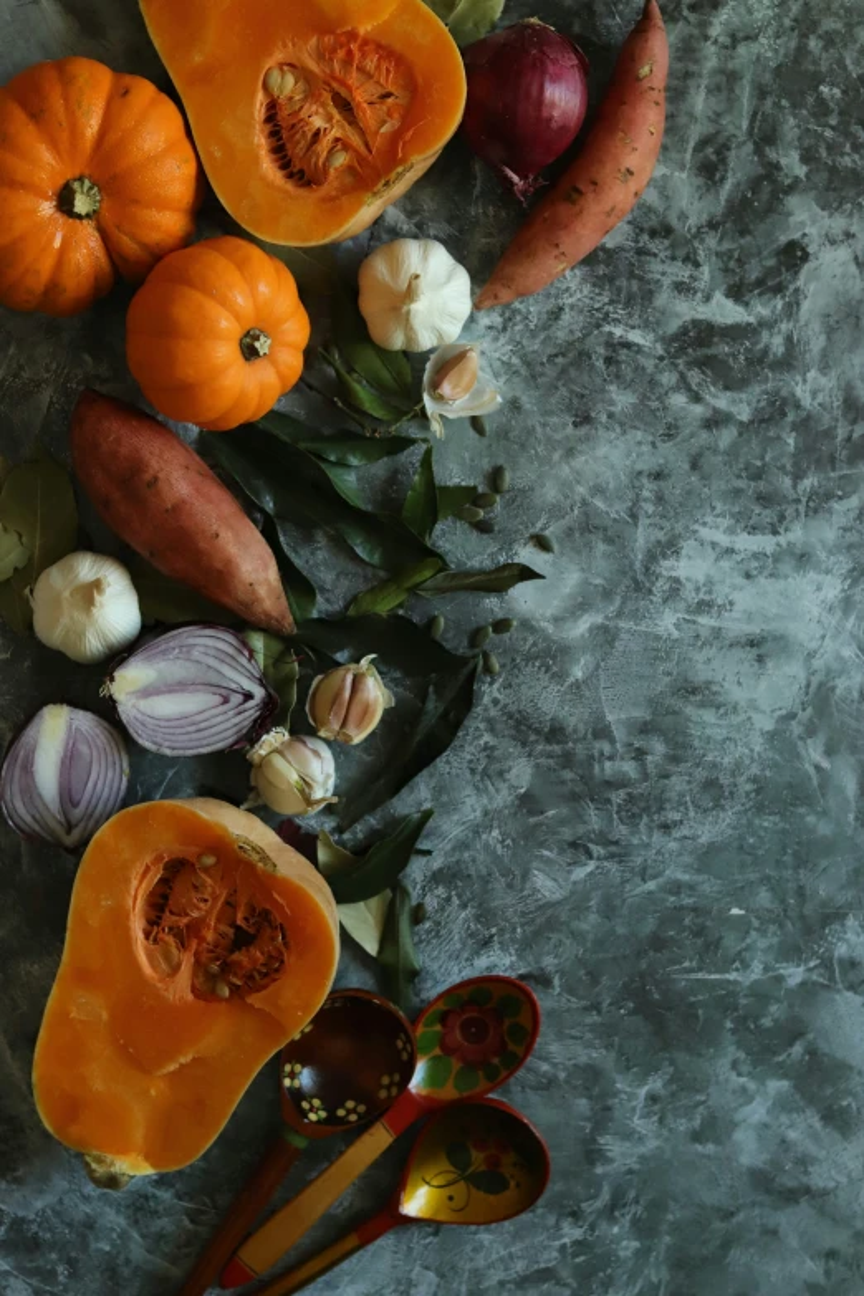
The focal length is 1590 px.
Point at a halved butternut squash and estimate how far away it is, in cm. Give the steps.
Pixel: (176, 982)
Edges: (93, 1177), (249, 816)
Span in pixels = √((249 − 93)² + (1177 − 816)²) = 393 px
True span ≈ 17.9 cm
Depth = focal length × true span ÷ span in pixels = 1590 × 17.9 ÷ 393 = 72.4 cm
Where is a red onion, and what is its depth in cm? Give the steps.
Pixel: (523, 100)
Edges: (515, 192), (533, 19)
Span in pixels = √((533 − 515)² + (192 − 19)²) = 174 px
True span ≈ 8.4 cm
Depth = focal length × true span ÷ span in pixels = 1590 × 8.4 ÷ 174 = 76.8 cm
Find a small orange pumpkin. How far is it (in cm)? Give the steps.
Pixel: (217, 333)
Edges: (181, 422), (254, 244)
Span in pixels = √((254 − 181)² + (422 − 244)²) = 192 px
True span ≈ 8.9 cm
Depth = focal length × true span ÷ span in pixels = 1590 × 8.9 ÷ 192 = 73.7 cm
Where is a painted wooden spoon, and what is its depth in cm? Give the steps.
Pixel: (441, 1076)
Edges: (225, 1285), (527, 987)
Span in pixels = √((527 − 225)² + (1285 − 987)²) = 424 px
True span ≈ 21.7 cm
Depth = focal length × true span ÷ span in pixels = 1590 × 21.7 ÷ 424 = 81.4 cm
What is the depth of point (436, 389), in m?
0.789
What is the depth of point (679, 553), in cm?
83.0
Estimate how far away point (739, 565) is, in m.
0.834
